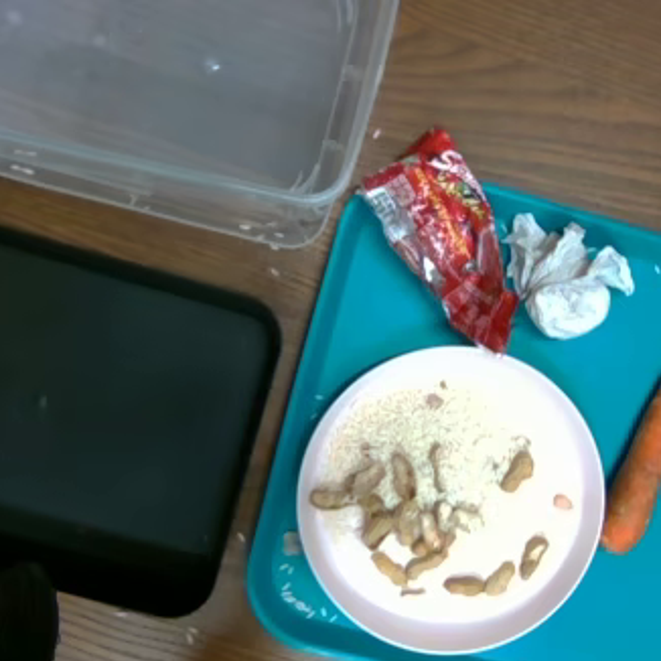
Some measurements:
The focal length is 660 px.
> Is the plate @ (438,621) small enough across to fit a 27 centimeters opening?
yes
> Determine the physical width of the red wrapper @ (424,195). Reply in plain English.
Around 5.5 centimeters, I'd say.
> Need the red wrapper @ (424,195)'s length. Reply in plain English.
Around 12.0 centimeters long.
